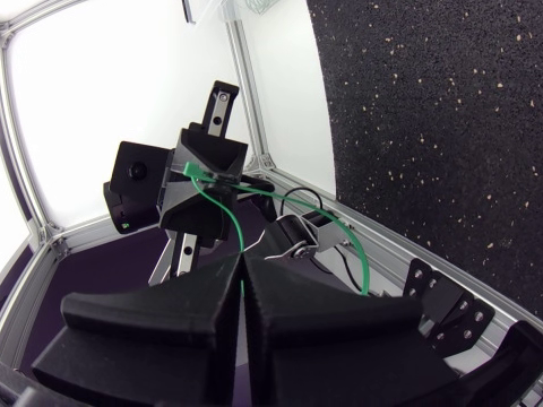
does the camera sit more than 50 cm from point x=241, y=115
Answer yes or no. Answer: yes
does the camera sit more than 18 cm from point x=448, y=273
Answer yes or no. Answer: yes
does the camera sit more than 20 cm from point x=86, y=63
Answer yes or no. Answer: yes
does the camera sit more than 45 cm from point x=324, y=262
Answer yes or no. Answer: yes
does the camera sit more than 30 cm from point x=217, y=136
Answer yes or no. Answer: no
